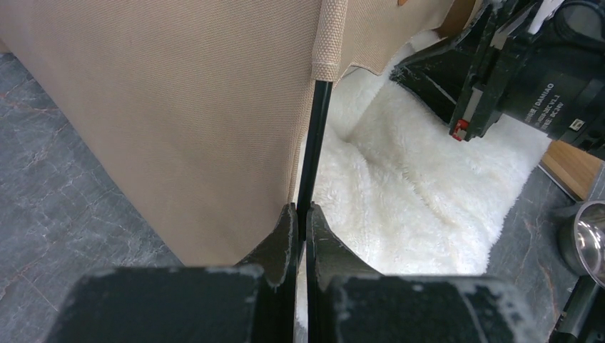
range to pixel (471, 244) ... 237 mm.
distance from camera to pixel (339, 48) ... 104 mm.
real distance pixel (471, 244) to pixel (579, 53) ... 141 mm.
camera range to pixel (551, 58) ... 172 mm.
